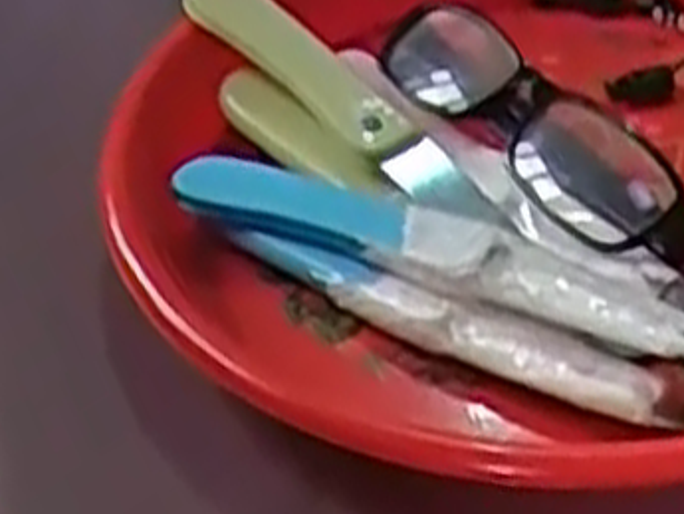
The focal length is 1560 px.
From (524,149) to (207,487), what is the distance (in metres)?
0.14

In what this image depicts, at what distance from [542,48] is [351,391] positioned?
0.17 m

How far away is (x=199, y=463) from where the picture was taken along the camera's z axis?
396 millimetres

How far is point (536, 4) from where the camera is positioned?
1.745 feet

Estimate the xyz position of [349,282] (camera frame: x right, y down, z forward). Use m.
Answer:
(0.002, 0.007, 0.424)

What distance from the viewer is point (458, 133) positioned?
0.47 meters

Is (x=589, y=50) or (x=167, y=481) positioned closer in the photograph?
(x=167, y=481)

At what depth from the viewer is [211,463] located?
1.296 feet

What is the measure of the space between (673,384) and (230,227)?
135 millimetres

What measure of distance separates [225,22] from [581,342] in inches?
6.65

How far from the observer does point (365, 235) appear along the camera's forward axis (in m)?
0.43

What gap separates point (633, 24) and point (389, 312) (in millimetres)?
169

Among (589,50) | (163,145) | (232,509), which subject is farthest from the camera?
(589,50)

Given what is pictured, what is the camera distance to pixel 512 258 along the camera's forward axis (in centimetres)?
40.9

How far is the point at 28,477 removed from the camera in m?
0.41

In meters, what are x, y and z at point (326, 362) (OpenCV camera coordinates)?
(-0.004, 0.028, 0.418)

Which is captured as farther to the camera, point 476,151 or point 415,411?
point 476,151

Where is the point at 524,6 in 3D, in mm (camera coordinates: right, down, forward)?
(61, -84, 530)

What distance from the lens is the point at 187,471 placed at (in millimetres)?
393

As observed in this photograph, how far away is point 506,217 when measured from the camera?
42.5cm

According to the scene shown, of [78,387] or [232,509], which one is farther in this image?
[78,387]

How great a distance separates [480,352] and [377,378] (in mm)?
29

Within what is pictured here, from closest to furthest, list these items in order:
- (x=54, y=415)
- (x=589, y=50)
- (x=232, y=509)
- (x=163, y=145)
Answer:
(x=232, y=509) < (x=54, y=415) < (x=163, y=145) < (x=589, y=50)
